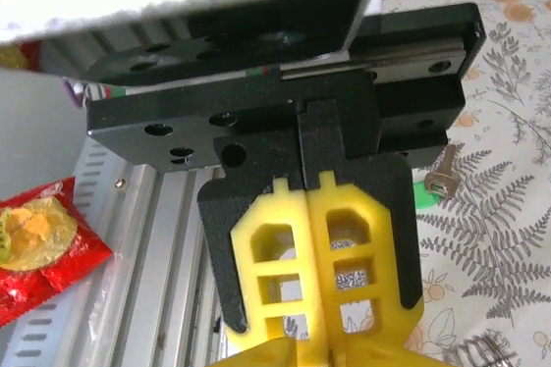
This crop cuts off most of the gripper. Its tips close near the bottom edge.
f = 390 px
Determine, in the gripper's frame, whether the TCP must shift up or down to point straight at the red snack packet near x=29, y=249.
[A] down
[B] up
[A] down
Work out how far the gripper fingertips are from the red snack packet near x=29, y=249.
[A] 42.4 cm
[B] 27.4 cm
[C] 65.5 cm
[B] 27.4 cm
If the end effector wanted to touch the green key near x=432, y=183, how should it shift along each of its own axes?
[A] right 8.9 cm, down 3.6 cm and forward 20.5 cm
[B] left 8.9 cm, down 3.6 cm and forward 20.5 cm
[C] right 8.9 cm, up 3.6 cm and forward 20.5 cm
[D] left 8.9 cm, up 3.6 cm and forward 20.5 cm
[A] right 8.9 cm, down 3.6 cm and forward 20.5 cm
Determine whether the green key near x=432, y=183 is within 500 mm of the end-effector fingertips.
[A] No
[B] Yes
[B] Yes
